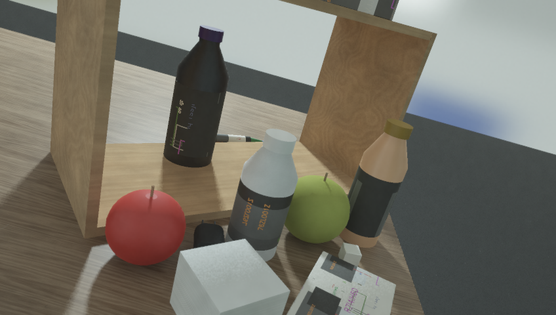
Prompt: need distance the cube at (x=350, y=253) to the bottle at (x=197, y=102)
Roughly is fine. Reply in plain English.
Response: Roughly 254mm.

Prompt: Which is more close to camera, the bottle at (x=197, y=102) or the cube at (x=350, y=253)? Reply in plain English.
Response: The cube is closer to the camera.

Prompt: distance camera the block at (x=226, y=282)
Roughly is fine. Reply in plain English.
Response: Close to 288mm.

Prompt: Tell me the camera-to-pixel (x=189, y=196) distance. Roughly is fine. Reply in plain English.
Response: I'd say 462mm.

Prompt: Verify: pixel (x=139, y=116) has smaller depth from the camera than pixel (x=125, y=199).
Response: no

